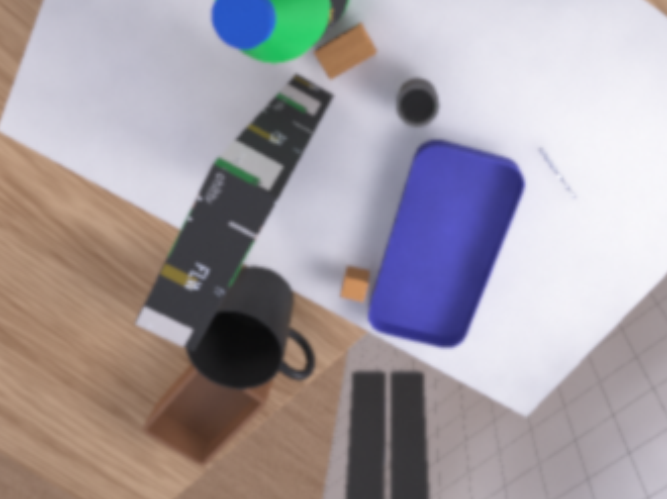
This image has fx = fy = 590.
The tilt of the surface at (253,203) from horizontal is 0°.
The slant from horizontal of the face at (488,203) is 0°.
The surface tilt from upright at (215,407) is 90°.
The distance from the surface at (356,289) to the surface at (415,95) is 197 millimetres.
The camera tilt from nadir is 29°.
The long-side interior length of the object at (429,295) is 206 millimetres.
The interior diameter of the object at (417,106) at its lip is 30 millimetres.
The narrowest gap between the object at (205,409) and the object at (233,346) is 36 millimetres.
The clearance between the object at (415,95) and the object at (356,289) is 164 millimetres.
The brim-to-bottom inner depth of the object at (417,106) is 24 millimetres.
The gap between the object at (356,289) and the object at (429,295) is 8 millimetres.
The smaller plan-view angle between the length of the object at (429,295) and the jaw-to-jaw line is 75°.
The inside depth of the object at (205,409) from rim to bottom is 32 millimetres.
